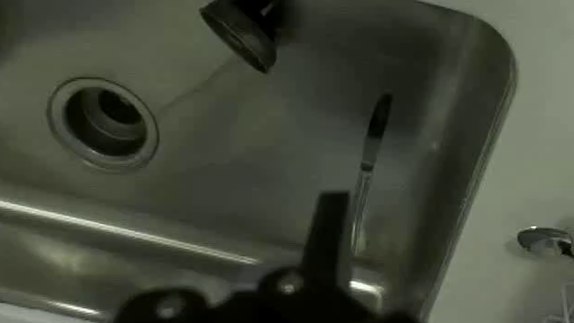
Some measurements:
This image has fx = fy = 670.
- Depth estimate for the spoon at (544,239), please.
- It's roughly 0.526 metres from the lens.
- Q: distance between the point at (138,86) and the drain at (104,123)?
- Approximately 0.094 metres.
- Depth of the knife at (368,161) from the viewer?
- Estimated at 0.698 metres.
- Give me the range from the camera to the drain at (104,123).
- 0.783 metres or so.
- At what distance from the camera does the plug at (243,33) appear?
- About 0.596 metres from the camera.
- Between the steel sink at (479,146) and the point at (348,311), which is further from where the shot was taken?
- I'd go with the steel sink at (479,146).
- How far does the point at (138,86) lie from the point of view of this shot?
- Looks like 0.711 metres.
